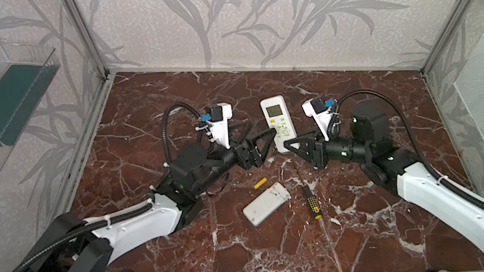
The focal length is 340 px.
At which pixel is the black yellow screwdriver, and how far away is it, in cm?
(315, 206), 89.6 cm
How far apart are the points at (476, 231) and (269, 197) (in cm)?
52.6
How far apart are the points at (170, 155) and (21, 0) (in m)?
0.605
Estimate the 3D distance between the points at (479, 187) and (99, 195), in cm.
109.9
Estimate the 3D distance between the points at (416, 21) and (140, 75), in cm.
99.0
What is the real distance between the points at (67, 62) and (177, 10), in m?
0.380
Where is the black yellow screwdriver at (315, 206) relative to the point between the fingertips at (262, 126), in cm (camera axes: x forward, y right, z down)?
12.0, 14.4, 21.9
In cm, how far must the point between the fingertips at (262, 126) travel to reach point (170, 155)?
23.7
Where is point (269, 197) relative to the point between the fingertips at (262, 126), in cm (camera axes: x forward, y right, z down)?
14.9, 2.4, 20.5
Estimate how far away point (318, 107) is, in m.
0.715
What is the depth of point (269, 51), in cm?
123.8
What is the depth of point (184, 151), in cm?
63.4
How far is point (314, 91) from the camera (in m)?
1.187
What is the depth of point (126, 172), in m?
0.993
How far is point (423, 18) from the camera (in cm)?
113.5
